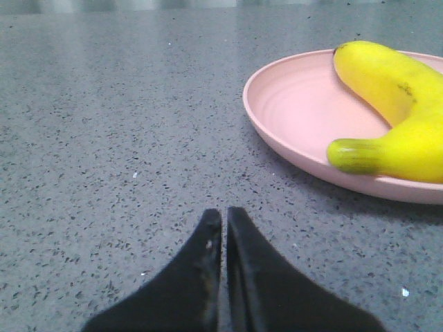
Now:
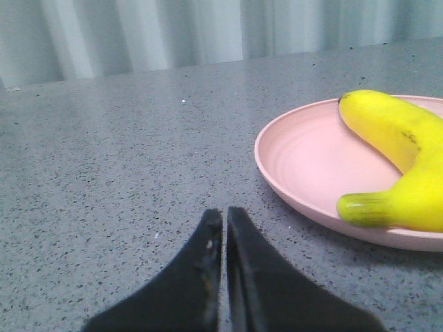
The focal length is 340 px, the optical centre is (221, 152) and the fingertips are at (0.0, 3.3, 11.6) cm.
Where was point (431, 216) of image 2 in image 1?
[424, 165]
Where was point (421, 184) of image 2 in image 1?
[416, 133]
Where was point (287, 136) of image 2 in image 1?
[277, 86]
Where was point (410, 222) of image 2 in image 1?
[401, 171]
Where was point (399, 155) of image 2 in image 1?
[392, 108]
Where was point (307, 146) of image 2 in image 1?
[297, 97]
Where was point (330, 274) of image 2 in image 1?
[312, 220]
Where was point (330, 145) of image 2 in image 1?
[321, 97]
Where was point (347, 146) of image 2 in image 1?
[338, 98]
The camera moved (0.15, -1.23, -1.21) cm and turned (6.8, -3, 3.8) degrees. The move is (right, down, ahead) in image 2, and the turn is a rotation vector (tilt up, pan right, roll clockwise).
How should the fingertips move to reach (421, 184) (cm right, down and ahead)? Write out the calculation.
Same point in image 1: (416, 133)
Lens distortion: small
With the camera's turn undone = (416, 133) rotated by (-6.8, 3, -3.8) degrees = (440, 160)
Disparity in y = 160 - 184 = -24 px
Pixels from centre = 160 - 152 = 8 px
Depth = (focal length * move down - pixels from centre * move ahead) / disparity = (340 * (-1.23) - 8 * (-1.21)) / (-24) = (-418.2 - (-9.68)) / (-24) = -408.52 / (-24) = 17.0 cm
Right of the camera ~ 9.8 cm
Down from the camera ~ 1.6 cm
Offset = (right, down, depth) - fingertips = (9.8, 1.6, 17.0) - (0.0, 3.3, 11.6) = (9.8, -1.7, 5.4) cm
Would the fingertips close on that exact spot? no
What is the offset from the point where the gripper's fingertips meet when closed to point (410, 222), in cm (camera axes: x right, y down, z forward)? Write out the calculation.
Same point in image 1: (401, 171)
Lens distortion: small
With the camera's turn undone = (401, 171) rotated by (-6.8, 3, -3.8) degrees = (429, 200)
Disparity in y = 200 - 222 = -22 px
Pixels from centre = 200 - 152 = 48 px
Depth = (focal length * move down - pixels from centre * move ahead) / disparity = (340 * (-1.23) - 48 * (-1.21)) / (-22) = (-418.2 - (-58.08)) / (-22) = -360.12 / (-22) = 16.4 cm
Right of the camera = (x - centre x) * depth / focal length = (410 - 221) * 16.4 / 340 = 9.1 cm
Down from the camera = (y - centre y) * depth / focal length = (222 - 152) * 16.4 / 340 = 3.4 cm
Offset = (right, down, depth) - fingertips = (9.1, 3.4, 16.4) - (0.0, 3.3, 11.6) = (9.1, 0.1, 4.8) cm
Would the fingertips close on that exact spot? no
